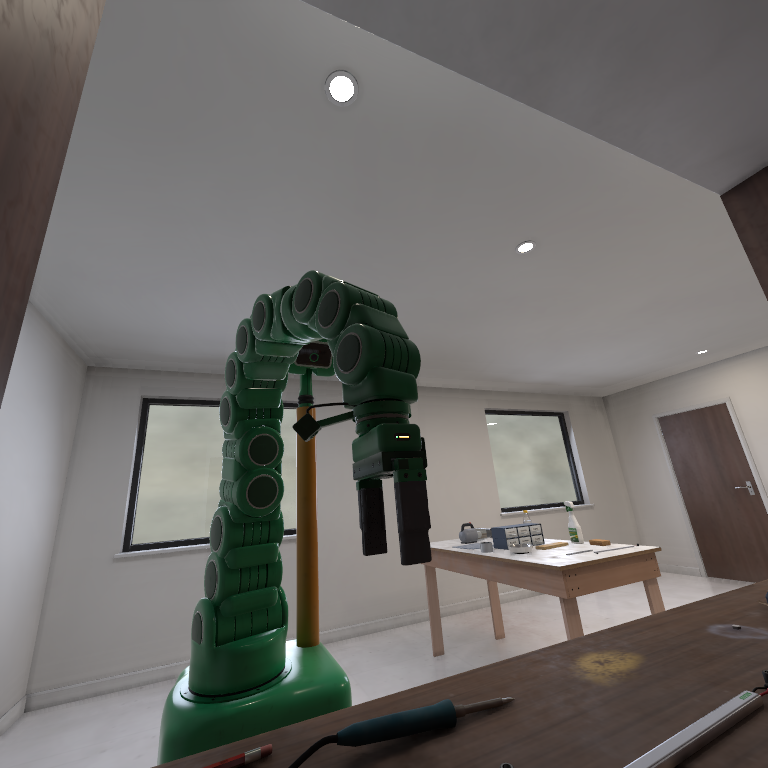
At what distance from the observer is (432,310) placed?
107.93 inches

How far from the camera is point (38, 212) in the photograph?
15.76 inches

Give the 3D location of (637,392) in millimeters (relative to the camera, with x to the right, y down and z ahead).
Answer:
(3704, 124, 5331)

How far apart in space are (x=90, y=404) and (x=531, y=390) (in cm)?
501.3

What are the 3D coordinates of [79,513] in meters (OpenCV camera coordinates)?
(-2.413, 1.026, 2.892)

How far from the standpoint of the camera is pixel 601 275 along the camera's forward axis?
245.9cm

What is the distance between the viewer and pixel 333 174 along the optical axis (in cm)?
155.6

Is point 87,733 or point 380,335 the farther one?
point 87,733

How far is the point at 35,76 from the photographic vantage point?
0.379 meters

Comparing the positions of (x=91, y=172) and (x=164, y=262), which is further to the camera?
(x=164, y=262)

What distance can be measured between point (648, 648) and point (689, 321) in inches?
149.92

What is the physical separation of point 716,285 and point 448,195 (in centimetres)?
238.4

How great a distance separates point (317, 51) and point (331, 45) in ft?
0.155

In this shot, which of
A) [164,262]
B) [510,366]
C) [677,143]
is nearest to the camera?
[677,143]

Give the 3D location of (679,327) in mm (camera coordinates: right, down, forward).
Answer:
(2752, -526, 3398)

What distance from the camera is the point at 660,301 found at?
9.442 ft

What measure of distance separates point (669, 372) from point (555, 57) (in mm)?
5196

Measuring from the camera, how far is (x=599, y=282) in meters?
2.541

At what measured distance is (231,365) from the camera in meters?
0.724

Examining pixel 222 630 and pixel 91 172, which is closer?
pixel 222 630

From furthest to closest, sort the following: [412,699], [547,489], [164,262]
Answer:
[547,489] → [164,262] → [412,699]

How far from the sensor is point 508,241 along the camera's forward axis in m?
2.055

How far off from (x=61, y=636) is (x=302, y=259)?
10.497 feet
